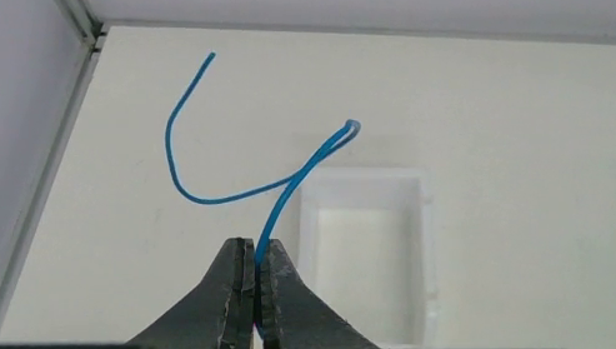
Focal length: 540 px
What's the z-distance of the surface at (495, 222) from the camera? 57.7 centimeters
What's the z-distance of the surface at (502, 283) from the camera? 54.6 centimeters
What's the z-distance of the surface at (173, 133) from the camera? 66.4 centimeters
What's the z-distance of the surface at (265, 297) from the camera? 10.1 centimeters
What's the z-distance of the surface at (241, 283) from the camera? 10.6 centimeters
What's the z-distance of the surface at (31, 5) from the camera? 66.9 centimeters
